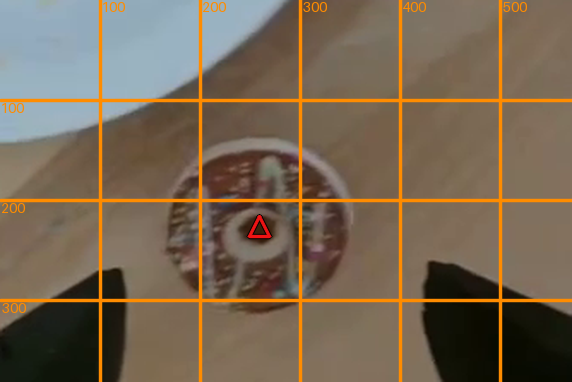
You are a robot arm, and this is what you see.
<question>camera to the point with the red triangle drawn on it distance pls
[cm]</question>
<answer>14.8 cm.</answer>
